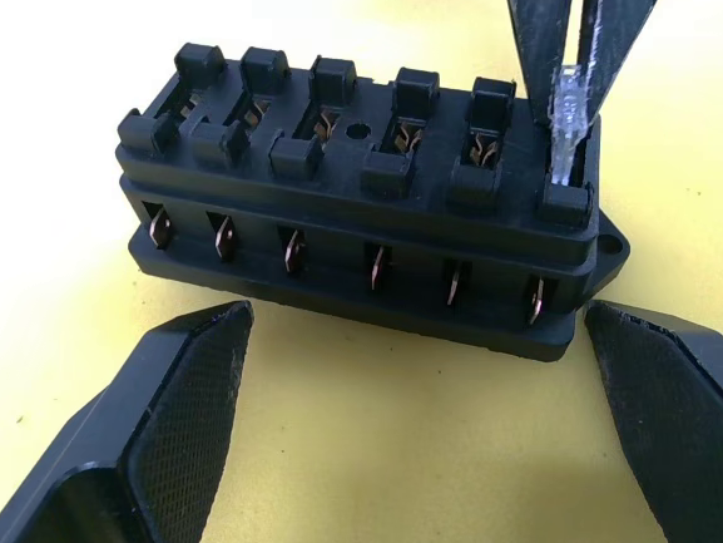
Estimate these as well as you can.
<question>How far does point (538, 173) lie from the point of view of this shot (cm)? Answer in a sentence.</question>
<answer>As far as I can tell, point (538, 173) is 8 cm from the camera.</answer>
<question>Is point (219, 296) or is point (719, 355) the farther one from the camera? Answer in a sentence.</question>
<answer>Between point (219, 296) and point (719, 355), the more distant from the lens is point (219, 296).</answer>
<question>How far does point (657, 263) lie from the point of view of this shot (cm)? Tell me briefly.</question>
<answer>Measured from the camera, point (657, 263) is 11 cm away.</answer>
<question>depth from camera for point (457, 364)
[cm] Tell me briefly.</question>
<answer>The image puts point (457, 364) at a depth of 10 cm.</answer>
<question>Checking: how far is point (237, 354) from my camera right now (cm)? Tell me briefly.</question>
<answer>The z-distance from the camera to point (237, 354) is 9 cm.</answer>
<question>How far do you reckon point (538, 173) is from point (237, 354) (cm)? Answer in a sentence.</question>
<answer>The segment joining point (538, 173) and point (237, 354) has a length of 6 cm.</answer>
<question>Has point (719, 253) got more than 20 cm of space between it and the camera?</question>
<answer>No</answer>
